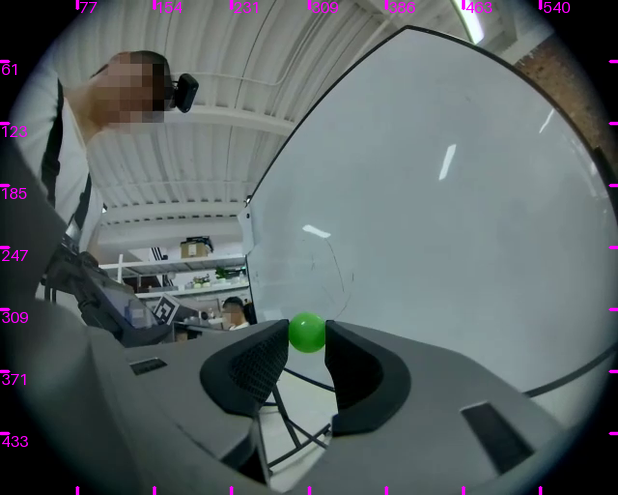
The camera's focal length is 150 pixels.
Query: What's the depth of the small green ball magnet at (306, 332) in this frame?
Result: Around 10.1 cm.
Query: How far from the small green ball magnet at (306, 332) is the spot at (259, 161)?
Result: Looks like 233.0 cm.
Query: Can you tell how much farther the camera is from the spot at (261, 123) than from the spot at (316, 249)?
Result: Around 82.6 cm, I think.
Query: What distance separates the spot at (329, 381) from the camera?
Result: It's 34.7 cm away.
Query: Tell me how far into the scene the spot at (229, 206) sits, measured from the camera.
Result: I'd estimate 253.6 cm.
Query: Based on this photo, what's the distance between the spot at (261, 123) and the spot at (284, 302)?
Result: The distance is about 170.7 cm.
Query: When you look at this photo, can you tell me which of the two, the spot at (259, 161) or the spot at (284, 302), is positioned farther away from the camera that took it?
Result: That's the spot at (259, 161).
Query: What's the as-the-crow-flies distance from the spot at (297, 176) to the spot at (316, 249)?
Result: Best guess: 27.1 cm.
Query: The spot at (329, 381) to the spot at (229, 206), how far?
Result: approx 293.3 cm
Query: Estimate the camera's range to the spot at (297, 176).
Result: Somewhere near 48.1 cm.
